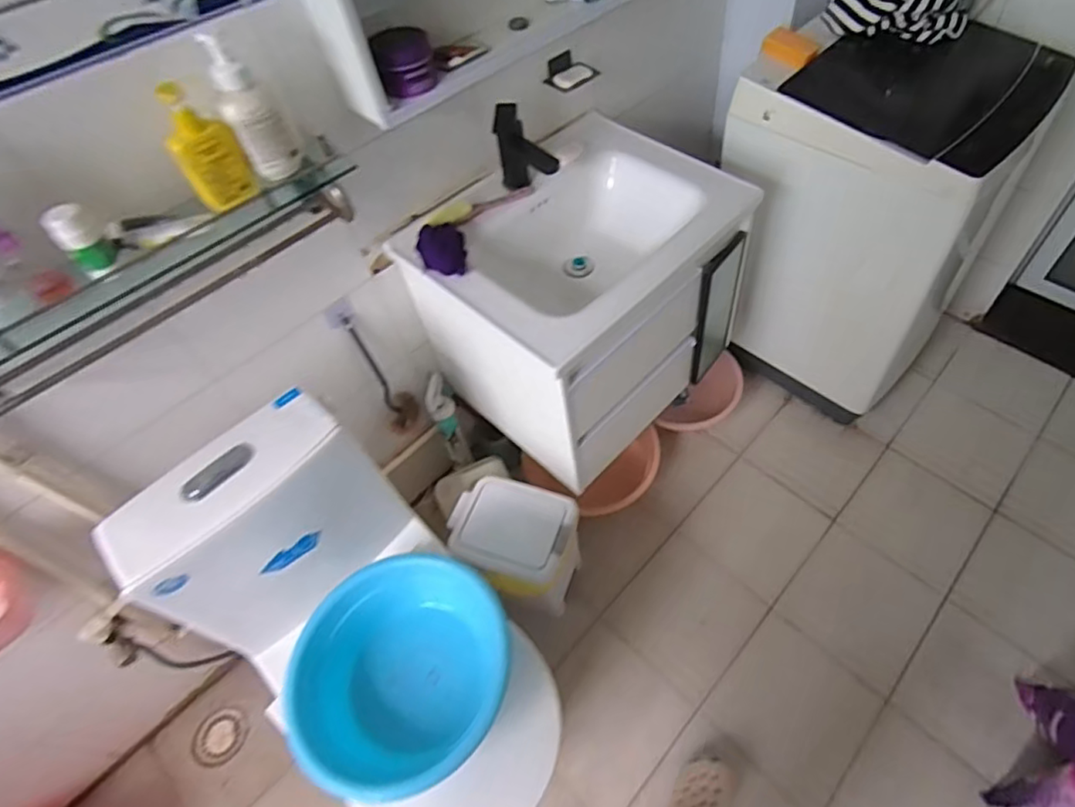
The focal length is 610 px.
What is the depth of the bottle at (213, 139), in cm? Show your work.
Edges: (161, 82), (240, 204)
True size ≈ 19.0 cm
Apparent size = √((240 − 161)² + (204 − 82)²) = 145 px
Depth = focal length × true size ÷ apparent size = 610 × 19.0 ÷ 145 = 79.9 cm
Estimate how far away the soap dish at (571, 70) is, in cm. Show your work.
Edges: (548, 59), (584, 85)
True size ≈ 9.2 cm
Apparent size = √((584 − 548)² + (85 − 59)²) = 44 px
Depth = focal length × true size ÷ apparent size = 610 × 9.2 ÷ 44 = 127.5 cm
